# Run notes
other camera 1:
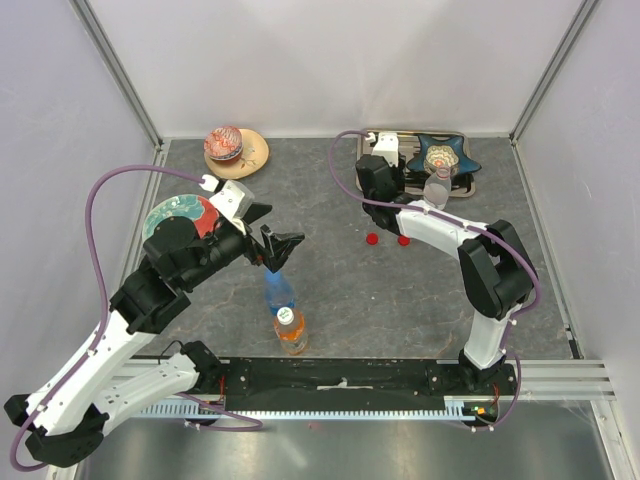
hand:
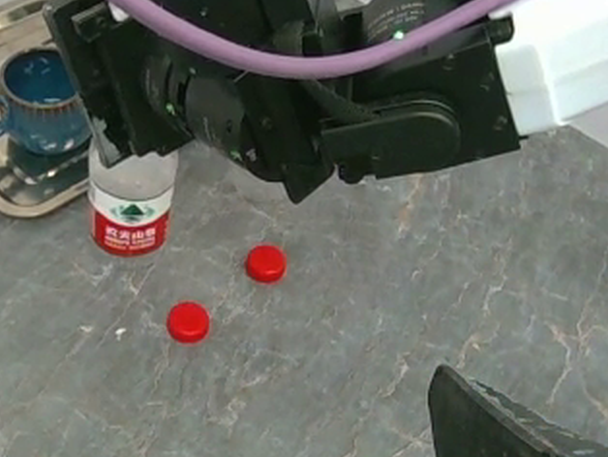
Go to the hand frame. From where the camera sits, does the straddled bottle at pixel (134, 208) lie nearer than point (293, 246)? Yep
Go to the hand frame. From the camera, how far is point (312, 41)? About 31.5 centimetres
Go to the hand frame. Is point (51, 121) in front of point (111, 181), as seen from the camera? Nope
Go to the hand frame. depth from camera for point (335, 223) About 66.8 centimetres
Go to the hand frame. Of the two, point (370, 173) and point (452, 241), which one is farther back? Point (452, 241)
